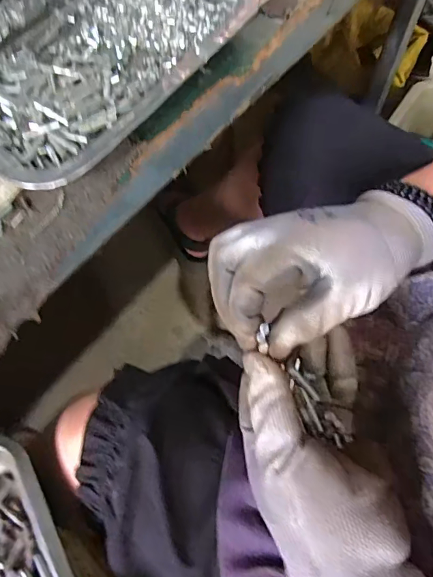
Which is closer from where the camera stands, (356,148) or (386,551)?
(386,551)

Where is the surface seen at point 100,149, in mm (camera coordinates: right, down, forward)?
(-75, -90, 262)

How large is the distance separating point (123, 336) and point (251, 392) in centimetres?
58.4

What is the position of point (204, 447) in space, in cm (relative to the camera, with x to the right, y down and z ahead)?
(-1.0, 11.7, 34.1)

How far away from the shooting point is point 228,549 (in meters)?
0.313

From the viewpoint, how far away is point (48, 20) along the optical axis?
342mm

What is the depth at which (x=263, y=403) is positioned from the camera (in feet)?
0.847

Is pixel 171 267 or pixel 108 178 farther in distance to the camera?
pixel 171 267

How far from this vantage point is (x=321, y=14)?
16.37 inches

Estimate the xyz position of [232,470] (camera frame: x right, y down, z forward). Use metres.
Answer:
(0.010, 0.125, 0.319)

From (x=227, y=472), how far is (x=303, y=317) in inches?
5.33

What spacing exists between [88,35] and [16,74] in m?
0.084

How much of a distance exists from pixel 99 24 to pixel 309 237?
0.273 m

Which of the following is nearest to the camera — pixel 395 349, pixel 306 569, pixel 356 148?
pixel 306 569

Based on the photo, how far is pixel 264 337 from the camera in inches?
10.00

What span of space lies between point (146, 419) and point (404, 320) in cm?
24.0

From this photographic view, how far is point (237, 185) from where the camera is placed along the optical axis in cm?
63.0

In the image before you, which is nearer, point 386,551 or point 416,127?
point 386,551

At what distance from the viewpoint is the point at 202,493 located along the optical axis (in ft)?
1.068

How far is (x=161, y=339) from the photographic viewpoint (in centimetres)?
83.0

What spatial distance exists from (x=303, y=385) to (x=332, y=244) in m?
0.103

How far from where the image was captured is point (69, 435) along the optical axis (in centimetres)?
34.5

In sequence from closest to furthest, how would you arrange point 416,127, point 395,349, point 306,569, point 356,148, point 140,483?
1. point 306,569
2. point 140,483
3. point 395,349
4. point 356,148
5. point 416,127
